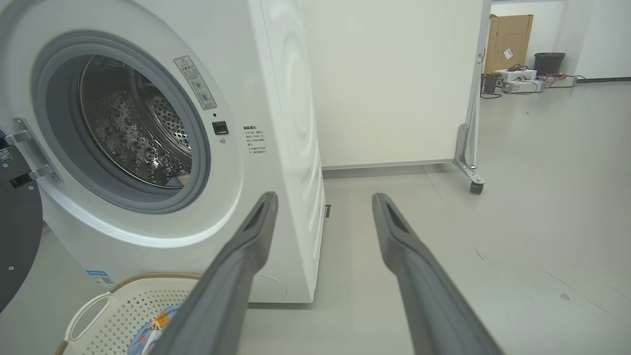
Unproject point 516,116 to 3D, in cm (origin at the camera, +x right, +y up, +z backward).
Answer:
(138.8, 40.8, -159.9)

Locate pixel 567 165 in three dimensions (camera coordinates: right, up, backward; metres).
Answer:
(1.110, 0.045, -1.003)

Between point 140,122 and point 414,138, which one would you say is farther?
point 414,138

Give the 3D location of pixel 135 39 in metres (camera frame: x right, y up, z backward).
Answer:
(-0.252, 0.193, -0.328)

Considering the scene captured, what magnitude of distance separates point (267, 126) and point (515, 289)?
690mm

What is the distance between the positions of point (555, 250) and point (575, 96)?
206.5cm

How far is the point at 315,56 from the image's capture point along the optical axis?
865 millimetres

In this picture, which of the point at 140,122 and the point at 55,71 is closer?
the point at 55,71

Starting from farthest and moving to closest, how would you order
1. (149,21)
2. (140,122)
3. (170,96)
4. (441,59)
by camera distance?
(441,59) > (140,122) > (170,96) > (149,21)

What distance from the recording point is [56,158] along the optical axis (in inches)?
17.39

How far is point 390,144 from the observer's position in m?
1.02

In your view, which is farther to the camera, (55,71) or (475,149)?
(475,149)

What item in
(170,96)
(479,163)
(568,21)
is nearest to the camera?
(170,96)

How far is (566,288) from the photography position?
540 mm

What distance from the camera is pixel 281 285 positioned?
21.26 inches

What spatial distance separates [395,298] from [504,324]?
9.01 inches

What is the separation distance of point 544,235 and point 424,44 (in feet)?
2.36

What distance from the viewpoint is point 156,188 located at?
543 millimetres

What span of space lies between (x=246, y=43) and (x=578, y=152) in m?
1.57

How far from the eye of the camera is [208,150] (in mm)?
410

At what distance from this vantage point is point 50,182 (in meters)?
0.47

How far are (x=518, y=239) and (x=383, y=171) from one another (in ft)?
1.91

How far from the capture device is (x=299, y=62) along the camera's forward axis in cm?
51.7
